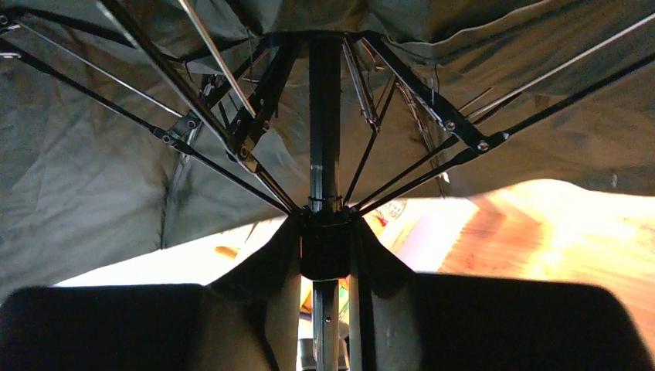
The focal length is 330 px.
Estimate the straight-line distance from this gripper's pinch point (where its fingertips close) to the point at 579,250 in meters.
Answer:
0.542

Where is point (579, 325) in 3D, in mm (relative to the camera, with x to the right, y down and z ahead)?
(24, 13, 31)

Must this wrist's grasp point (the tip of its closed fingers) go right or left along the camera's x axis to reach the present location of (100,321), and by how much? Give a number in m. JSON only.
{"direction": "left", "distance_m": 0.016}

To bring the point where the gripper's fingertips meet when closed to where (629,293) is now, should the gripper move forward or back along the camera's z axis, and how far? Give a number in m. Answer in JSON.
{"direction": "forward", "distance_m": 0.263}

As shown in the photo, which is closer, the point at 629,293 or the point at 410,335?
the point at 410,335

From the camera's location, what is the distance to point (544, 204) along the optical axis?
2.040 ft

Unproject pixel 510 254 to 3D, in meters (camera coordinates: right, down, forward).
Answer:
(0.355, 0.136, 0.628)

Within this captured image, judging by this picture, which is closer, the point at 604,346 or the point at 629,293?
the point at 604,346

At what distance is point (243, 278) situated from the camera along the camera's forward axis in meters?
0.079

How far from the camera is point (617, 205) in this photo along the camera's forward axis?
19.45 inches

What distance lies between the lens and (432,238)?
2.720 feet

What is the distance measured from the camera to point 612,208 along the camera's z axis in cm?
50.0

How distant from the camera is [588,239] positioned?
50.4cm

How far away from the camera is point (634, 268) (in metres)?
0.424

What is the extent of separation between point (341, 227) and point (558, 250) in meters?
0.564

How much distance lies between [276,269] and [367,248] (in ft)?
0.098

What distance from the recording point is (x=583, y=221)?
0.529 m

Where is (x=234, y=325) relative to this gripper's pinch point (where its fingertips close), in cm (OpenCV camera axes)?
(-0.7, 0.3, -10.2)

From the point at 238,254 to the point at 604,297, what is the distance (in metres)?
0.612

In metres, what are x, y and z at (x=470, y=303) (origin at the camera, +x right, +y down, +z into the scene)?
(0.014, 0.012, 0.032)

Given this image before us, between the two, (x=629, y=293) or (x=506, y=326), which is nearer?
(x=506, y=326)

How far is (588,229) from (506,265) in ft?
0.500

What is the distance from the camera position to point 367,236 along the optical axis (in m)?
0.114
